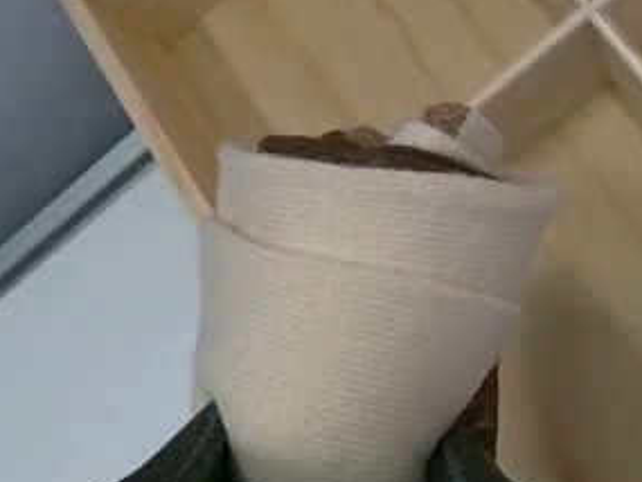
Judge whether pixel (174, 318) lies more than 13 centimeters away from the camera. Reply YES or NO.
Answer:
YES
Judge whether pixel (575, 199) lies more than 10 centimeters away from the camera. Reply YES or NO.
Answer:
YES
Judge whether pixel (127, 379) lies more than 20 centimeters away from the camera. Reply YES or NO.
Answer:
YES
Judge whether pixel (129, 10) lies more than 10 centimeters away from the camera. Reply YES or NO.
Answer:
YES
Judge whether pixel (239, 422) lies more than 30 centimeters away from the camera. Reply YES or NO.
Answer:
NO
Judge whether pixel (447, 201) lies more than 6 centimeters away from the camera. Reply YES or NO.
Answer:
YES
